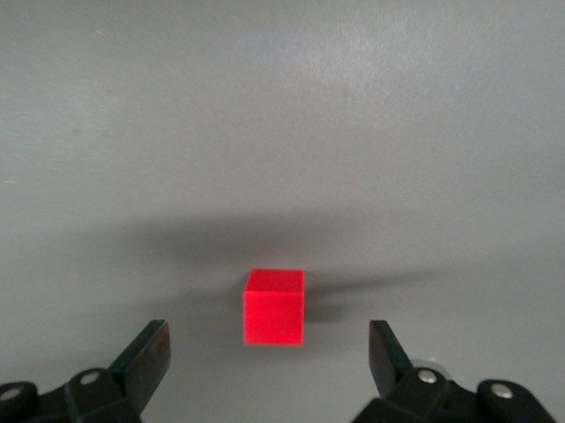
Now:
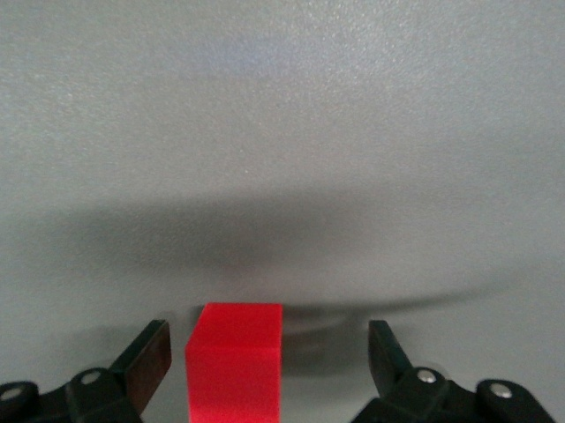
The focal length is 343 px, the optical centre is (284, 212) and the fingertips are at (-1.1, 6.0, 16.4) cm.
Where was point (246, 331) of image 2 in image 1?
[280, 285]
